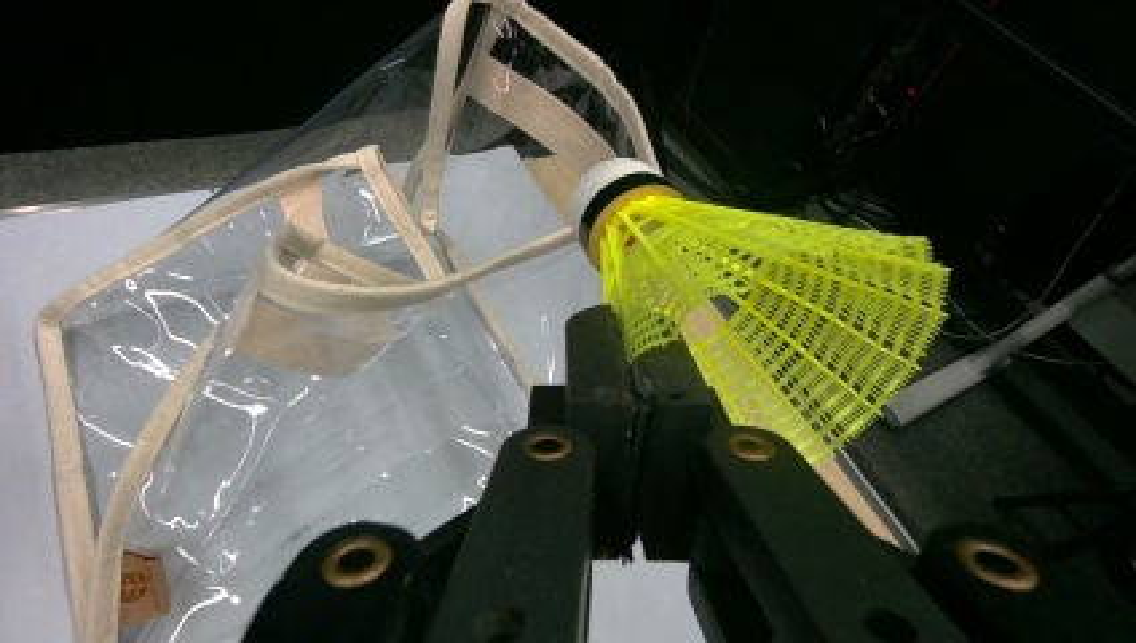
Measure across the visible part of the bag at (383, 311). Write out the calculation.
Real span ≈ 33.0 cm
Edges: (64, 550), (639, 120)
Span in pixels = sqrt((639 - 64)^2 + (550 - 120)^2) = 718 px
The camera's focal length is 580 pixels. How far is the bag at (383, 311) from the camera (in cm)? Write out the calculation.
Distance = focal length * real span / span in pixels = 580 * 33.0 / 718 = 26.7 cm
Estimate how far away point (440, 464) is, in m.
0.34
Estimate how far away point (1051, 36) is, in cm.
74.3
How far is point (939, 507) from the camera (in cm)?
119.0
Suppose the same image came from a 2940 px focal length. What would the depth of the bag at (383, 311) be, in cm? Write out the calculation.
Distance = focal length * real span / span in pixels = 2940 * 33.0 / 718 = 135.1 cm
